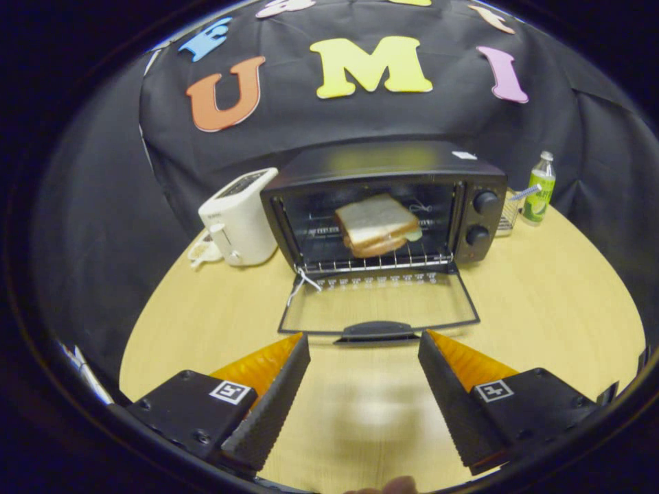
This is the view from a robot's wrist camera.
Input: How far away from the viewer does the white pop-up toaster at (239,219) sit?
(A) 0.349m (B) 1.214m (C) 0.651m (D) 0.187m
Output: (A)
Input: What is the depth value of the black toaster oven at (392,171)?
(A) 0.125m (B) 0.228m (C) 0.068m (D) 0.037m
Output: (B)
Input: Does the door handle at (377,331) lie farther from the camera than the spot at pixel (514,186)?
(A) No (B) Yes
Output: (A)
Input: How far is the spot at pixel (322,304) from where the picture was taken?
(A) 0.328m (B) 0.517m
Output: (A)
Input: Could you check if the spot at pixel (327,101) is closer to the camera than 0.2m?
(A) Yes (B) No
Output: (B)
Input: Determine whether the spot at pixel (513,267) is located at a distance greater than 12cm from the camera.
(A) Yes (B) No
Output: (A)
